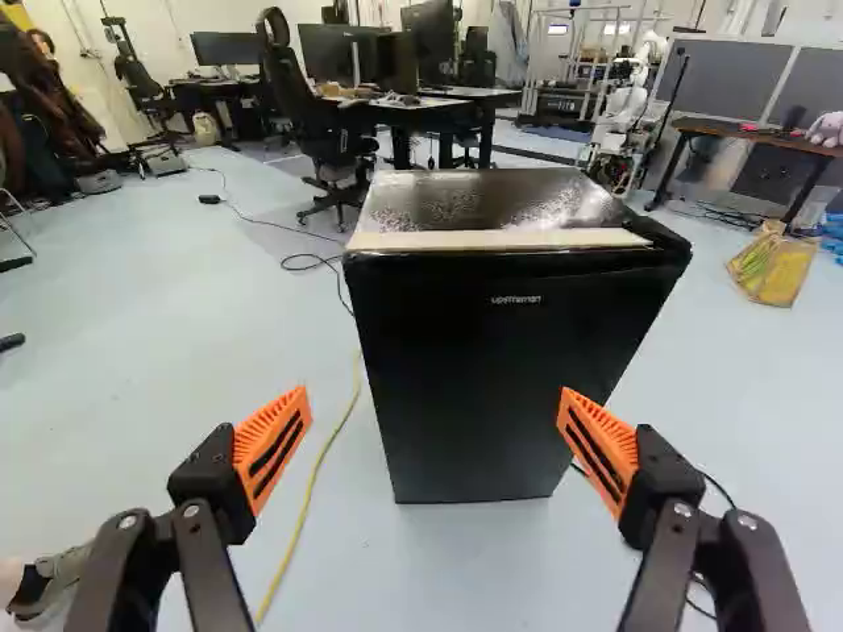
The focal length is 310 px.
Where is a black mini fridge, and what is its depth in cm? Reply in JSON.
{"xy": [488, 357], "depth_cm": 52.8}
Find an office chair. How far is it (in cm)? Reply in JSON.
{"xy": [336, 146], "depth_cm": 204.3}
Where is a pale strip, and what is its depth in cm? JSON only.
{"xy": [494, 240], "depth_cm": 44.6}
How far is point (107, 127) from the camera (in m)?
3.99
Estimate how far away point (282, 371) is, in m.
1.33
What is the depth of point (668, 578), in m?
0.08
